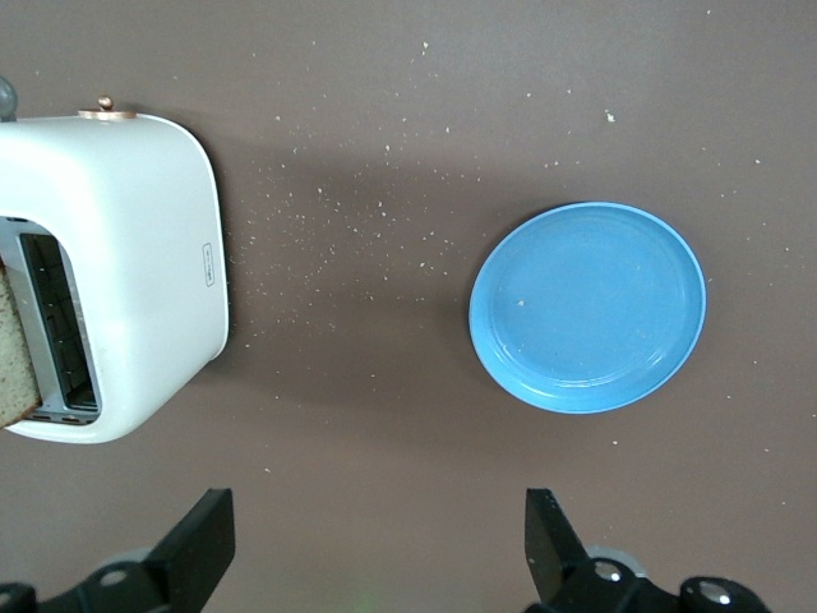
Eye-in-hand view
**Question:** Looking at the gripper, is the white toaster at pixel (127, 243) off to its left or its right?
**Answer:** Going by the photo, left.

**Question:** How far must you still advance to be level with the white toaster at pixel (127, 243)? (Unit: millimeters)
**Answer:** Around 160 mm forward.

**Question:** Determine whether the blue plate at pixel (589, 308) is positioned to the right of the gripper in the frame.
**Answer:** yep

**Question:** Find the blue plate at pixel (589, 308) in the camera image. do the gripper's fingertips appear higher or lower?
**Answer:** The gripper's fingertips are lower in the camera image.

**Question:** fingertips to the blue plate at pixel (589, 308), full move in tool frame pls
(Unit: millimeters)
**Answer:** Shift 167 mm right, 41 mm up and 282 mm forward.

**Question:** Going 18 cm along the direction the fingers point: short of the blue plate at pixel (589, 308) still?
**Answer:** yep

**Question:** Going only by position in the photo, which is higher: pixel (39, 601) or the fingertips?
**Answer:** In the photo, the fingertips appear higher than pixel (39, 601).

